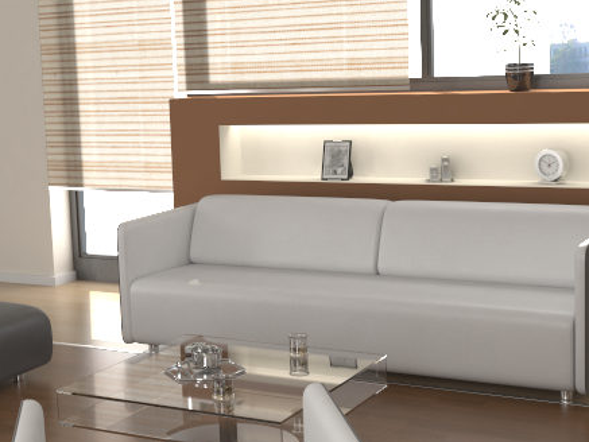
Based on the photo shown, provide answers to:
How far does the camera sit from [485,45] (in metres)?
6.45

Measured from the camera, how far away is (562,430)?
4672 millimetres

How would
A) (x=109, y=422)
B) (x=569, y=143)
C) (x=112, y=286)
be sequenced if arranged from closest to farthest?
(x=109, y=422) < (x=569, y=143) < (x=112, y=286)

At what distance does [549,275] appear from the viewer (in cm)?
548

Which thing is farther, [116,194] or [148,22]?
[116,194]

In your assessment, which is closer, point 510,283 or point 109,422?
point 109,422

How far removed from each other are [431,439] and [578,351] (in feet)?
2.45

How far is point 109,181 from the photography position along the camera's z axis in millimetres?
7318

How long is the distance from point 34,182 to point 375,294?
310cm

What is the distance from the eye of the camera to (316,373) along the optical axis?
440cm

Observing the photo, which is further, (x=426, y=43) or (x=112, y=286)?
(x=112, y=286)

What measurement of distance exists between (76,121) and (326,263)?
2238 mm

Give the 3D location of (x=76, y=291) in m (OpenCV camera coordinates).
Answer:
(-1.37, 0.45, 7.44)

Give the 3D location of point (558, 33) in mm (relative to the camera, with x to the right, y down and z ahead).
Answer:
(1338, -962, 6279)

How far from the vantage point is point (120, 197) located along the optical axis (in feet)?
25.0

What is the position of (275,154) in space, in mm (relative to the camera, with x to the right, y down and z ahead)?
(-112, -388, 6976)

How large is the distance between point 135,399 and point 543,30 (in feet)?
10.7

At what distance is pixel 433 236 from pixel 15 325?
1.99 m

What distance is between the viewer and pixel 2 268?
25.7ft

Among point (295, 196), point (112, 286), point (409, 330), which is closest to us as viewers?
point (409, 330)

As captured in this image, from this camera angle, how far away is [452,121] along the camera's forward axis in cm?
623

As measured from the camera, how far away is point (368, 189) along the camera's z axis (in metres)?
6.48

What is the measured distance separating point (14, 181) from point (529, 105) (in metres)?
3.41
